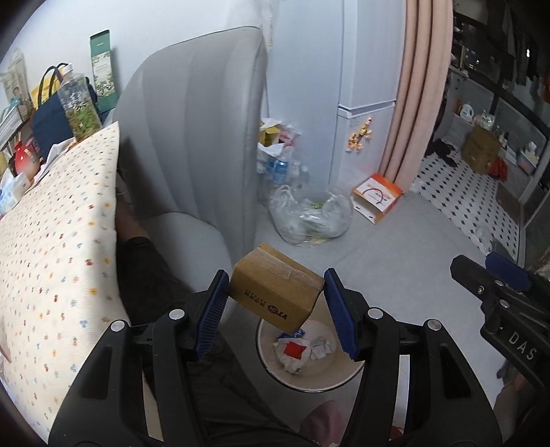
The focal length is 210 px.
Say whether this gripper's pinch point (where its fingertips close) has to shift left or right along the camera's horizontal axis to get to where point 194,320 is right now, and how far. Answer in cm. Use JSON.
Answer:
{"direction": "left", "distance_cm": 3.2}

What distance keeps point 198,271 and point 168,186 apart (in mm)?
254

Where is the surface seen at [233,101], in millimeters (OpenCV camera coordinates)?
(-57, -161, 253)

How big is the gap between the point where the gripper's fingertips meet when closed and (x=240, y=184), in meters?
0.196

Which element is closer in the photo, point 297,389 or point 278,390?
point 297,389

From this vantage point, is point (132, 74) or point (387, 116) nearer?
point (132, 74)

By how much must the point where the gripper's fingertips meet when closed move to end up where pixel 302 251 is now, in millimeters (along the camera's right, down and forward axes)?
(132, 111, 854)

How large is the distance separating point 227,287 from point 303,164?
105.6cm

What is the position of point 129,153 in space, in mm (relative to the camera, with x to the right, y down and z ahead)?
(-391, -179, 452)

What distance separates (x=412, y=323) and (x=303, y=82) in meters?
1.160

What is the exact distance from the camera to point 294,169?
995 mm

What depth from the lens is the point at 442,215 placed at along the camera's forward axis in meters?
1.088

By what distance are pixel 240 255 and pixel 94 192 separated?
0.282 meters

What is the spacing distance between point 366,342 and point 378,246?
1042mm

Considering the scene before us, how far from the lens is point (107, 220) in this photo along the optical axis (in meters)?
0.197

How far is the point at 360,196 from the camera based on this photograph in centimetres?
107.8

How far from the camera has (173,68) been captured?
350 mm

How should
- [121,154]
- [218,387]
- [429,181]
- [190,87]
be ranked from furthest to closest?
1. [429,181]
2. [121,154]
3. [190,87]
4. [218,387]

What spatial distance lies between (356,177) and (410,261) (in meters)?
0.526

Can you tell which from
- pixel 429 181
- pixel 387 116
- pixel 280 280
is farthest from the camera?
pixel 429 181

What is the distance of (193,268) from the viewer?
459mm

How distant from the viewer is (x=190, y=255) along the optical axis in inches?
19.00

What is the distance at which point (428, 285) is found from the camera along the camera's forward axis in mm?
809

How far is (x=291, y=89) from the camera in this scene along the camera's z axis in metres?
0.849

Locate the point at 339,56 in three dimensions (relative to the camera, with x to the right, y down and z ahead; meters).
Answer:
(0.230, -0.582, 0.558)

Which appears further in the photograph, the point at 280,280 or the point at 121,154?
the point at 121,154

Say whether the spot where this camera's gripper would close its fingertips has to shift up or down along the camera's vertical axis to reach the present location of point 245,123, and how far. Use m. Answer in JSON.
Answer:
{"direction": "up", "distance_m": 0.160}
